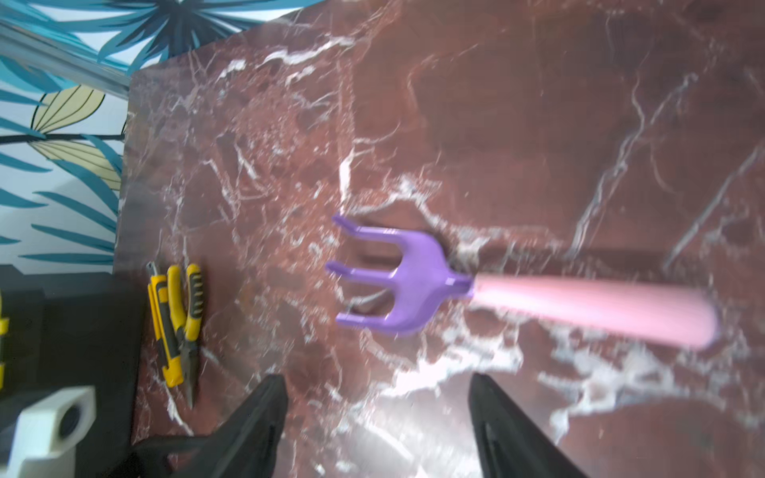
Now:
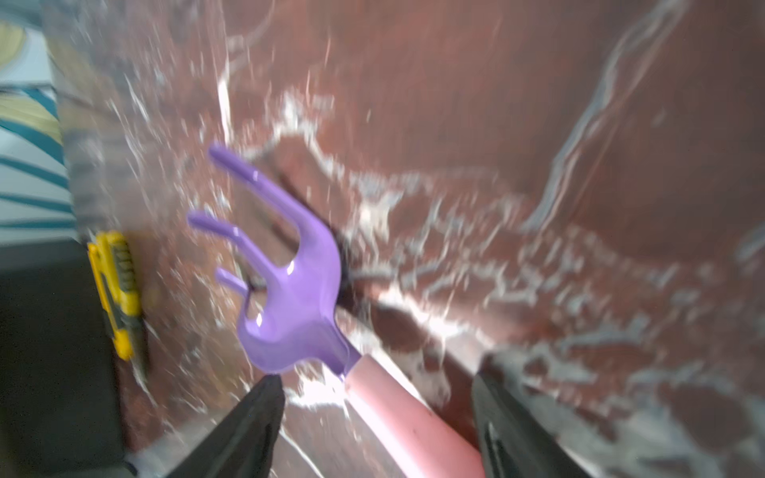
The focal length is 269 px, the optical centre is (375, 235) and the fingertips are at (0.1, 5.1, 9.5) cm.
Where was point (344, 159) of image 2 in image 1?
[447, 217]
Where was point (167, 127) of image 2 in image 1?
[277, 185]
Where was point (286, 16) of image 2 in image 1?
[408, 133]
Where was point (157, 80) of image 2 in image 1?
[274, 152]
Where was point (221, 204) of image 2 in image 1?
[329, 243]
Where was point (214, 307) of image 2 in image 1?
[304, 325]
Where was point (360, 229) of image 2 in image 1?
[457, 259]
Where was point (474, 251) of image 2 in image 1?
[535, 270]
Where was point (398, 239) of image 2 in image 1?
[485, 265]
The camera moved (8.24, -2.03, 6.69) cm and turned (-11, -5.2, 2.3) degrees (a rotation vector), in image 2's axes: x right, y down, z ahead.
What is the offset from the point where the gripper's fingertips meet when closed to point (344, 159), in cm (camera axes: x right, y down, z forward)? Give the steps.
Same point in image 1: (447, 217)
Lens distortion: small
Without the rotation = (447, 217) rotated by (11, 5.2, -2.3) degrees = (475, 159)
Disparity in x = 475 − 344 = 131 px
Pixels from centre = 475 − 375 = 100 px
Depth = (focal length × move right − pixels from centre × move ahead) ÷ disparity = (269 × 8.24 − 100 × 6.69) ÷ 131 = (2216.56 − 669) ÷ 131 = 1547.56 ÷ 131 = 11.8 cm
Right of the camera ≈ -1.3 cm
Down from the camera ≈ -3.1 cm
From the fingertips = (right, down, depth) − fingertips = (-1.3, -3.1, 11.8) − (0.1, 5.1, 9.5) = (-1.4, -8.2, 2.3) cm
Between the fingers? no
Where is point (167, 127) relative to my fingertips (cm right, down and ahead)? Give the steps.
Same point in image 1: (277, 185)
Lens distortion: small
Without the rotation = (277, 185) rotated by (11, 5.2, -2.3) degrees = (296, 135)
Disparity in x = 296 − 167 = 129 px
Pixels from centre = 296 − 375 = -79 px
Depth = (focal length × move right − pixels from centre × move ahead) ÷ disparity = (269 × 8.24 − (-79) × 6.69) ÷ 129 = (2216.56 − (-528.51)) ÷ 129 = 2745.07 ÷ 129 = 21.3 cm
Right of the camera ≈ -16.5 cm
Down from the camera ≈ -8.0 cm
From the fingertips = (right, down, depth) − fingertips = (-16.5, -8.0, 21.3) − (0.1, 5.1, 9.5) = (-16.6, -13.1, 11.8) cm
Between the fingers? no
